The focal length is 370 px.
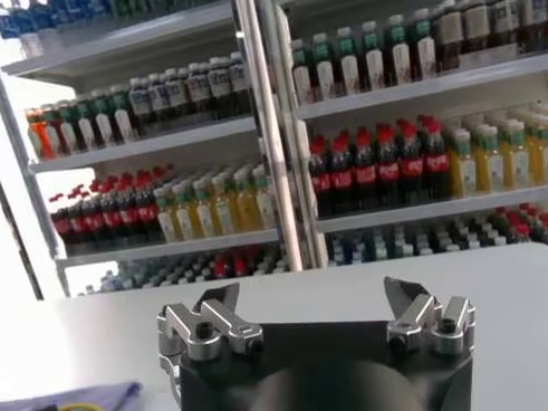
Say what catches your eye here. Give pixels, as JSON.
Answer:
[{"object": "clothes", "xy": [66, 397]}]

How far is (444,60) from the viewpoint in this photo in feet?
3.400

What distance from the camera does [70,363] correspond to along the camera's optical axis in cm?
53.2

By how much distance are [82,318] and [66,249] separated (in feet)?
2.924

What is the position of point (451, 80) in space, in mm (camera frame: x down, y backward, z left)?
(-345, -988, -492)

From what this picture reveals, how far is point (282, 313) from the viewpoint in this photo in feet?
1.738

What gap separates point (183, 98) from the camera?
1.243 metres

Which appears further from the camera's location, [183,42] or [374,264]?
[183,42]

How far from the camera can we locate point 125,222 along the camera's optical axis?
1345 millimetres

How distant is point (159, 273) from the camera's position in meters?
1.501

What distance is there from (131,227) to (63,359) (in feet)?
2.739

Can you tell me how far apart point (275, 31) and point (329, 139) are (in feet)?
1.508

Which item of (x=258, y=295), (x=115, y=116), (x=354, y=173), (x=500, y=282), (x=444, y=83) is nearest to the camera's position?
(x=500, y=282)

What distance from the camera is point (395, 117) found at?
1349mm

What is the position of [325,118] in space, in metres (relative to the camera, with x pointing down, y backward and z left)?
(-0.324, -1.383, -0.195)

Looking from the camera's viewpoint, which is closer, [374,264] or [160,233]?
[374,264]

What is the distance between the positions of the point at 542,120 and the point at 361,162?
1.702ft

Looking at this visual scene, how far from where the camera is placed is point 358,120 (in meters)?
1.371
